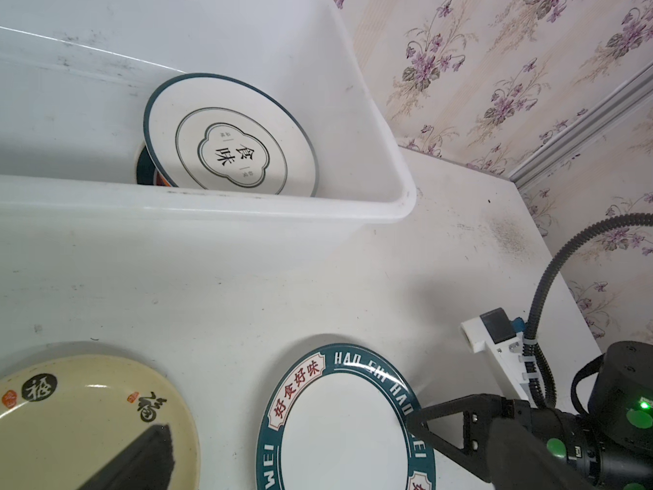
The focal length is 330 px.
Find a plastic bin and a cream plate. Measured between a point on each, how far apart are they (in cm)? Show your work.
Plastic bin: pixel (24, 62), depth ≈ 31.9 cm
Cream plate: pixel (225, 139), depth ≈ 34.9 cm
Offset in the image plane ≈ 19.6 cm
Depth offset = 34.9 − 31.9 = 3.0 cm
Distance = √(offset in the image plane² + depth offset²) = √(19.6² + 3.0²) = 19.8 cm
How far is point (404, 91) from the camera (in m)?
0.564
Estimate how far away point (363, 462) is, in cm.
30.4
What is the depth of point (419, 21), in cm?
47.8
